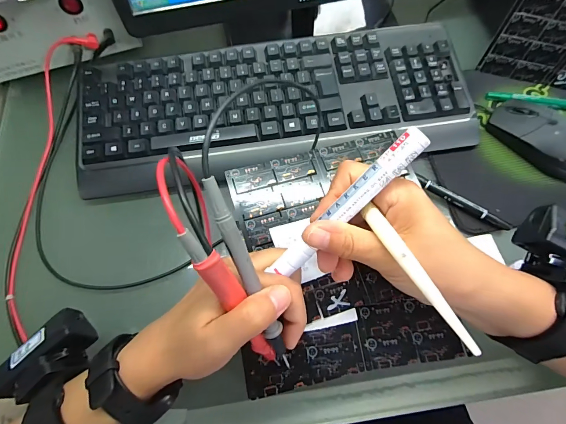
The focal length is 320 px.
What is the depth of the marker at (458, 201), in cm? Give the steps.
Opposite edges: (416, 176), (512, 227)
Real size across the line of sight ~ 11.3 cm
Apparent size = sqrt((512 - 416)**2 + (227 - 176)**2) = 109 px
Distance from the camera = focal length * real size / apparent size = 320 * 11.3 / 109 = 33.2 cm
